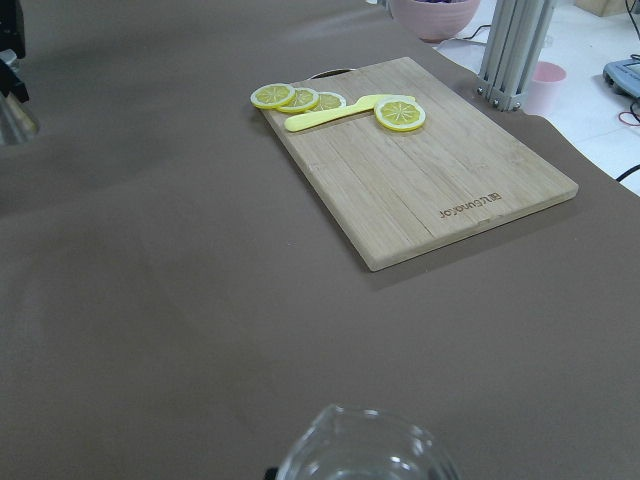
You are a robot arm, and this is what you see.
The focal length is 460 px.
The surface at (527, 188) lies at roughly 18 inches from the camera.
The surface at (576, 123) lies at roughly 30 inches from the camera.
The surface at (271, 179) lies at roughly 20 inches from the camera.
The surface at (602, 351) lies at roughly 14 inches from the camera.
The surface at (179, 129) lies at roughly 23 inches from the camera.
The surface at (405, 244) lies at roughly 16 inches from the camera.
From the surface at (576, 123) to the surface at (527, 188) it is 16 inches.
